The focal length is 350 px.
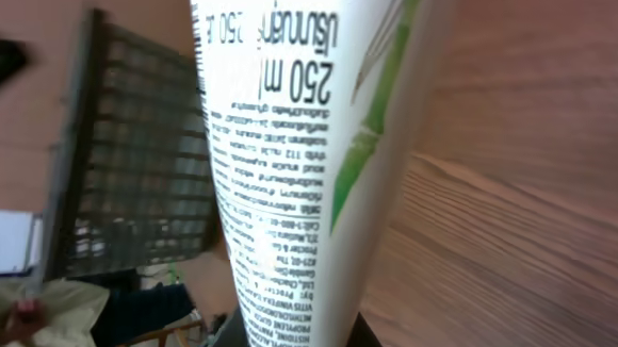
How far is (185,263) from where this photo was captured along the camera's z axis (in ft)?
2.508

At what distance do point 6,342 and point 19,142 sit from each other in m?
0.980

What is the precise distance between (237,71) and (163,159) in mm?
525

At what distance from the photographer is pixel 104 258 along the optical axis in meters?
0.512

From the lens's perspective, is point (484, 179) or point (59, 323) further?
point (59, 323)

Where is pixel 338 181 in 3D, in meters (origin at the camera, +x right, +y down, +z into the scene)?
(0.005, 0.001, 0.055)

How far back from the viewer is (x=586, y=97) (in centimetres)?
25.4

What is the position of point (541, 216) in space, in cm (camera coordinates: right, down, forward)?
(17.4, 3.2, 26.3)

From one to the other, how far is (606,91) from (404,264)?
20.9cm

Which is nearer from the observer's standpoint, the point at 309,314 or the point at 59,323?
the point at 309,314

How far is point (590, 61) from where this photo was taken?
0.256 meters

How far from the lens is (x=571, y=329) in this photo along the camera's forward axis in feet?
0.786

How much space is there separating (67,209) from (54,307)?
1195 millimetres

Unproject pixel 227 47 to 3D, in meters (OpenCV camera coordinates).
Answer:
(-0.012, -0.019, 0.052)

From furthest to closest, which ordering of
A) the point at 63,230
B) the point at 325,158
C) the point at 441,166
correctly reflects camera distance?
the point at 63,230, the point at 441,166, the point at 325,158

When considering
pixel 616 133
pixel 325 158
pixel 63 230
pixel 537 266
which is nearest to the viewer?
pixel 325 158

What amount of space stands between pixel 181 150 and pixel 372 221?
0.536m

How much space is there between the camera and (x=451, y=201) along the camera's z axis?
1.043 feet

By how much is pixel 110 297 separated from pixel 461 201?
1.550m

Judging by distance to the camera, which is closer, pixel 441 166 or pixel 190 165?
pixel 441 166

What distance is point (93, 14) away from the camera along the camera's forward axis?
41.9cm

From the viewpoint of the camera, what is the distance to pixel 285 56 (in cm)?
5.0

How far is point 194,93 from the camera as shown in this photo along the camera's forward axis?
536mm
